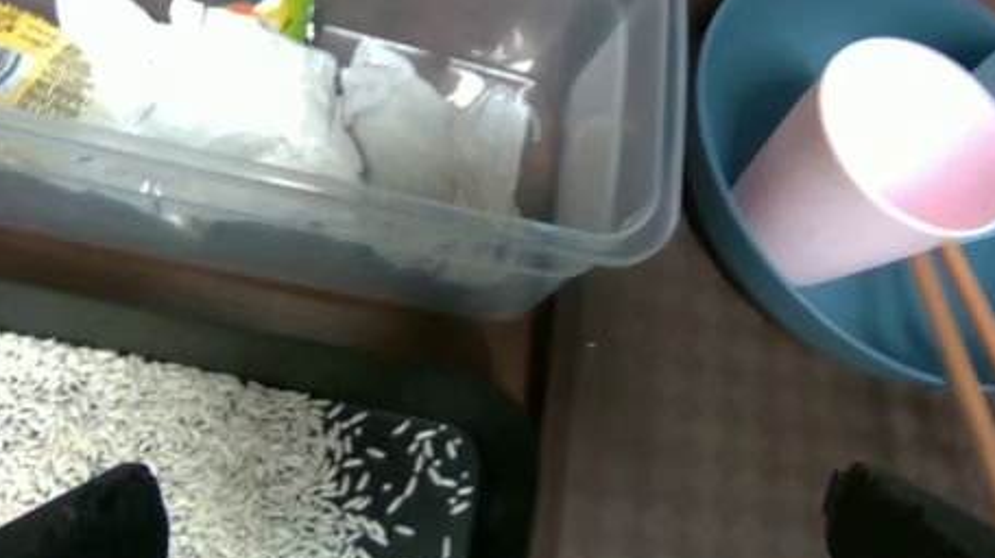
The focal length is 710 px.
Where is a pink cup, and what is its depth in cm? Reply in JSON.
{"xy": [897, 182], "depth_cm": 27.4}
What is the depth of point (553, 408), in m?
0.26
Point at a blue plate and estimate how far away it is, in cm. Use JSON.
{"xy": [825, 1], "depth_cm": 33.6}
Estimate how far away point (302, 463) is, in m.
0.23
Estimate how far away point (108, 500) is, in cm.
8.2
